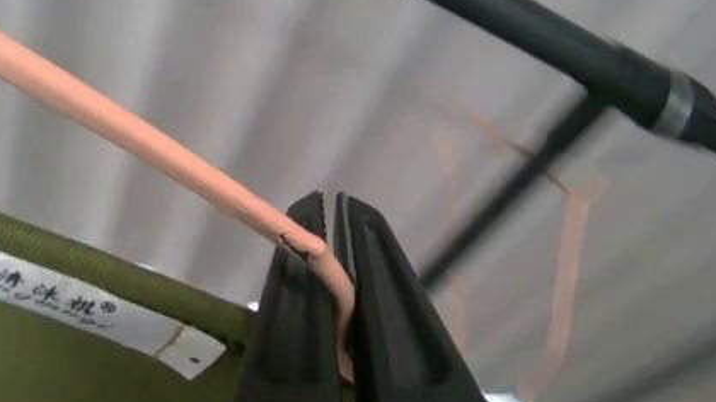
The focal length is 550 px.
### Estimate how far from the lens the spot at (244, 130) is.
about 1084 mm

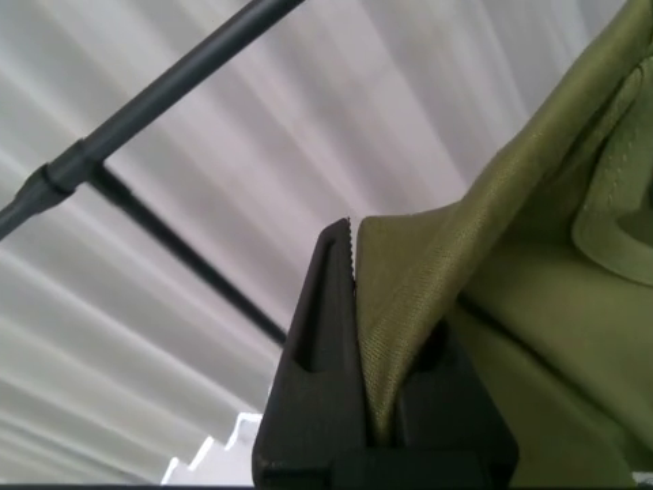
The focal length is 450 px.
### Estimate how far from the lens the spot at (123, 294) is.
about 1189 mm

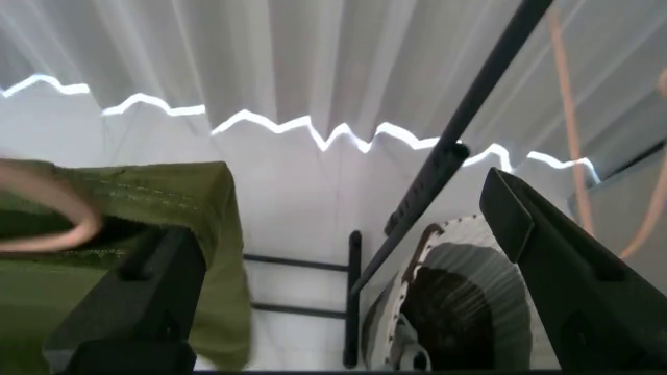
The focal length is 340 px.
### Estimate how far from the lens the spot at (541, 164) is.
about 1447 mm

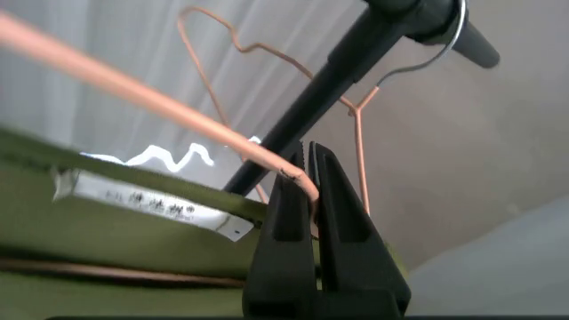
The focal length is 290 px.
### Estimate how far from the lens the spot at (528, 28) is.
about 831 mm

